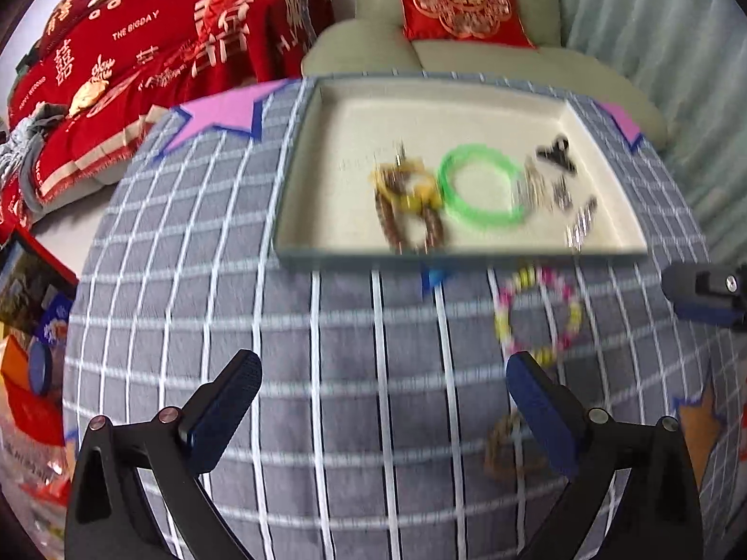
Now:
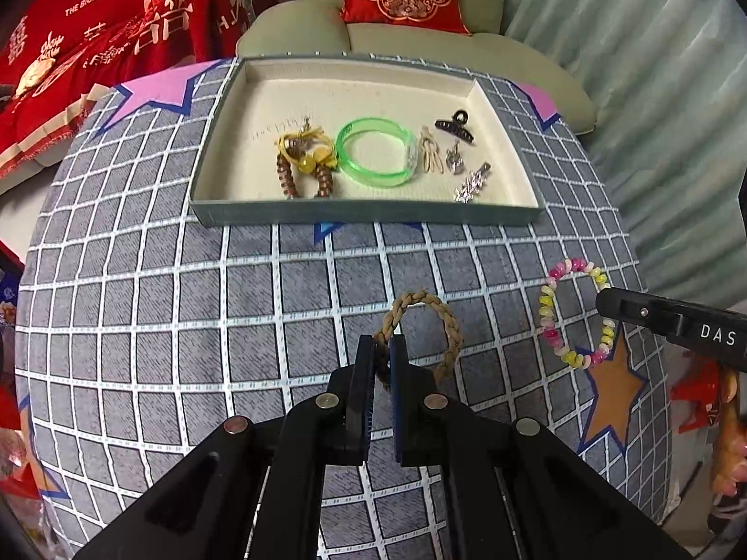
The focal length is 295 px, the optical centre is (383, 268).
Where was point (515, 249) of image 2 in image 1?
[624, 295]
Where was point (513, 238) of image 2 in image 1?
[621, 282]
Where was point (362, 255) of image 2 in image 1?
[476, 310]
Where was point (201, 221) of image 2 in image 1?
[284, 264]
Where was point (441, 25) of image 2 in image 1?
[506, 41]
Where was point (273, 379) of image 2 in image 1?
[373, 452]
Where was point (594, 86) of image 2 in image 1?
[661, 98]
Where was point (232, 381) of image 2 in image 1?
[325, 452]
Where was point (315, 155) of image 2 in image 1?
[418, 192]
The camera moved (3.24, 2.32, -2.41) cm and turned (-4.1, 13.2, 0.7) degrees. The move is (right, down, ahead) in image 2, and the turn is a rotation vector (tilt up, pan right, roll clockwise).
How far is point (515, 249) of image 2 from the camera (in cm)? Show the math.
Match in image 1: (624, 295)
Lens distortion: too large to triangulate
Estimated depth ≈ 25.2 cm
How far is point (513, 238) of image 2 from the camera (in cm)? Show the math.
Match in image 1: (621, 282)
Lens distortion: too large to triangulate
Estimated depth ≈ 25.8 cm
